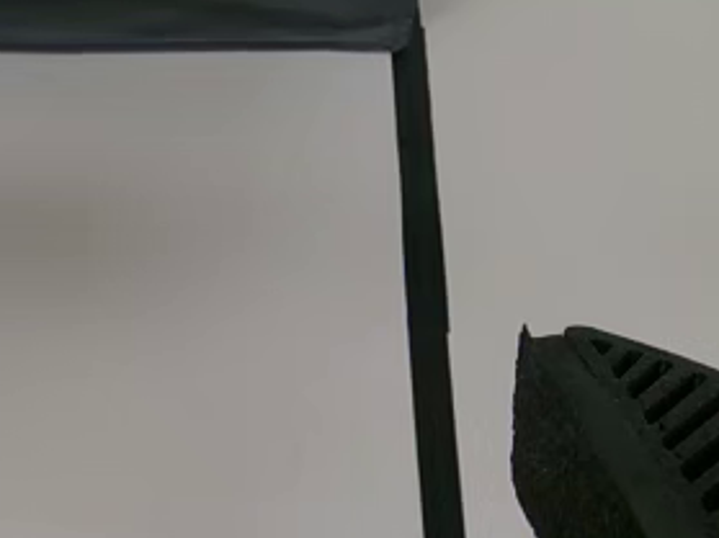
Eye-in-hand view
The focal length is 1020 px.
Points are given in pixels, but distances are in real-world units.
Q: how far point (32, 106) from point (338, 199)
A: Approximately 163 millimeters.
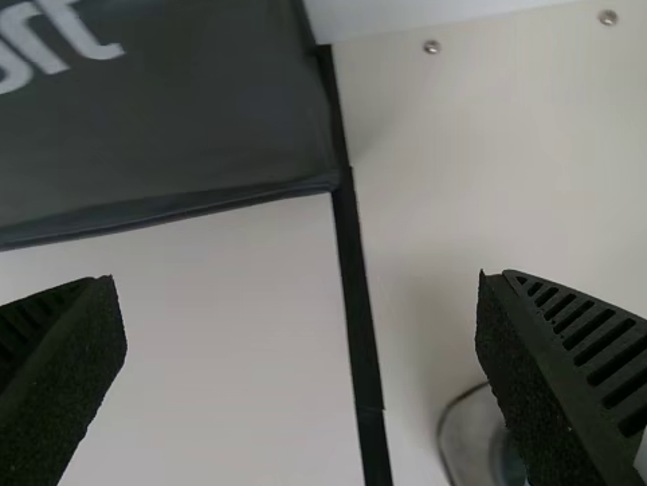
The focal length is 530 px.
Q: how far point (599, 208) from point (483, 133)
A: Approximately 99 millimeters.
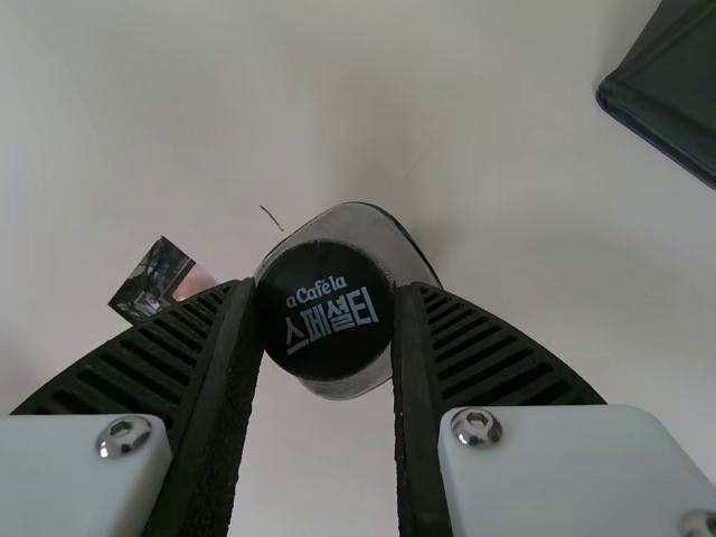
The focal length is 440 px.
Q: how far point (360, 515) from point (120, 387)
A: Approximately 248 millimeters.
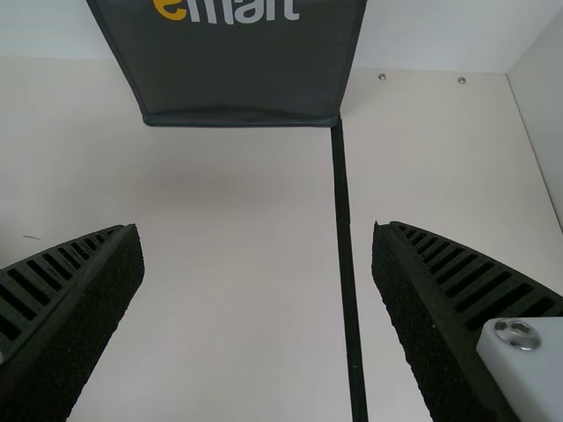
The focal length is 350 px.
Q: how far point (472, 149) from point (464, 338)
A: Approximately 548 millimeters.
